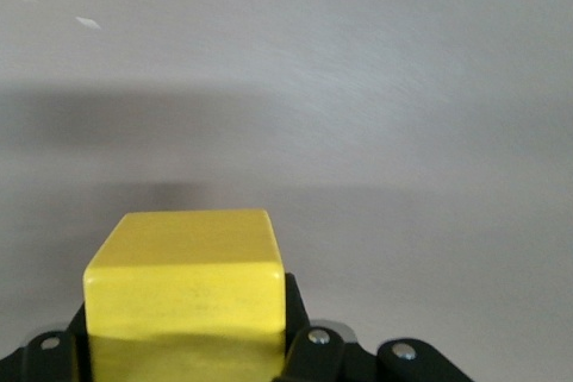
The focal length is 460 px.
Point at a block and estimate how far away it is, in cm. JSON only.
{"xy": [185, 286], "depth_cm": 11.4}
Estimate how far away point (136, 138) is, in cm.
23.5
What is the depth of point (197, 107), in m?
0.234
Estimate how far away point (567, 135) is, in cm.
23.7
